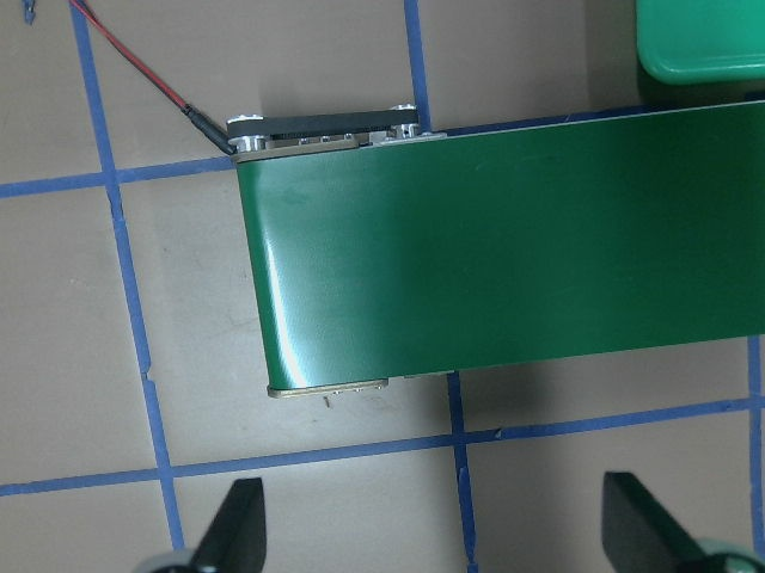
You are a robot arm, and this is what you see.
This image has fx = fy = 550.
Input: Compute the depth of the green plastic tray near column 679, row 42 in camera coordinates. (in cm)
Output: 40.1 centimetres.
